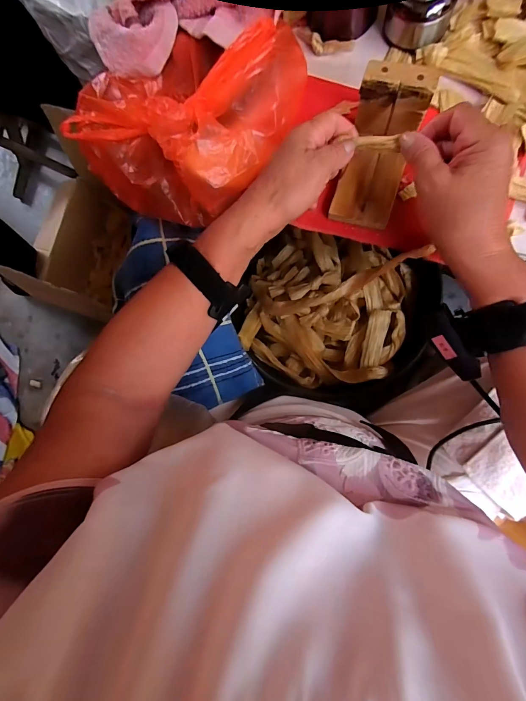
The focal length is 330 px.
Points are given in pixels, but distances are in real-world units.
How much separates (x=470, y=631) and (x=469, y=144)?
297 mm

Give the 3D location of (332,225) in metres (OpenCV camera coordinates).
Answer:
(0.076, -0.136, 0.359)

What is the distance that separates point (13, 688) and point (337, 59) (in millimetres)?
520

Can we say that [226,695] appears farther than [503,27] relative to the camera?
No

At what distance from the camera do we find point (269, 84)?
12.24 inches

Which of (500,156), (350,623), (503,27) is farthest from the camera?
(503,27)

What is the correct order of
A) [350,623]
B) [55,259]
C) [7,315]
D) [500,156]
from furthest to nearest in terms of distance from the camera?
[7,315], [55,259], [500,156], [350,623]

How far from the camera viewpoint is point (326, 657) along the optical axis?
13.6 cm

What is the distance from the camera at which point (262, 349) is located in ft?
1.690

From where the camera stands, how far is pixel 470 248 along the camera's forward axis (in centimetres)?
24.5

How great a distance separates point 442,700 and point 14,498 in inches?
8.69

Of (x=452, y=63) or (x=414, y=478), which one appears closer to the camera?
(x=414, y=478)

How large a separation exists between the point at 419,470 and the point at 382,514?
0.251 feet

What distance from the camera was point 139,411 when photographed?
0.881ft

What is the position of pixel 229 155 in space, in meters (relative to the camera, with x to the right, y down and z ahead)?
(-0.032, -0.188, 0.317)

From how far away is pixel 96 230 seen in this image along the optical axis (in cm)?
82.8

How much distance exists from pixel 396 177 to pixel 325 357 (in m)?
0.276

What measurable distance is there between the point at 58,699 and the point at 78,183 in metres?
0.880

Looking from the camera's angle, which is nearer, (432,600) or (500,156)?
(432,600)

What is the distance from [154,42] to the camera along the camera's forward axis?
339 millimetres

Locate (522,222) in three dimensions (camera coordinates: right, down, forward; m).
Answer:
(0.254, -0.125, 0.322)

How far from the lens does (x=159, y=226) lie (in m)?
0.426

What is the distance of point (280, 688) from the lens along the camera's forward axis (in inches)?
4.85
